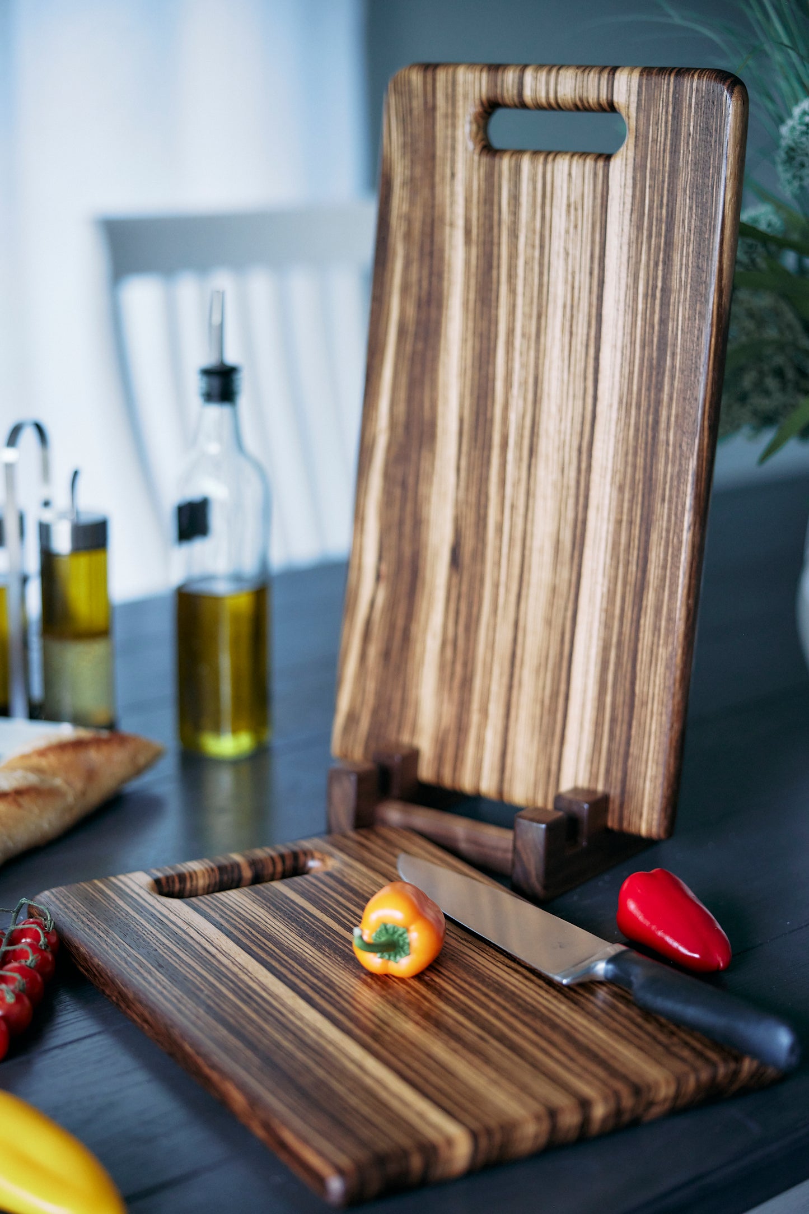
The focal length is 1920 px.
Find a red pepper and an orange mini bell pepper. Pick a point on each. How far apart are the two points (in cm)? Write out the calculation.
Red pepper: at (671, 920), depth ≈ 102.1 cm
Orange mini bell pepper: at (399, 931), depth ≈ 96.3 cm
Offset in the image plane ≈ 14.4 cm
Depth offset = 102.1 - 96.3 = 5.8 cm
Distance = √(offset in the image plane² + depth offset²) = √(14.4² + 5.8²) = 15.5 cm
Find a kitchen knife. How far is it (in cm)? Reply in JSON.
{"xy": [601, 962], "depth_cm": 96.3}
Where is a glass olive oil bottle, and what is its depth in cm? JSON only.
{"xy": [222, 576], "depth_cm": 132.2}
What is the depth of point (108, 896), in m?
1.045
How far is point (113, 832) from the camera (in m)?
1.187
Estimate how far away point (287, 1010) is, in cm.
93.9
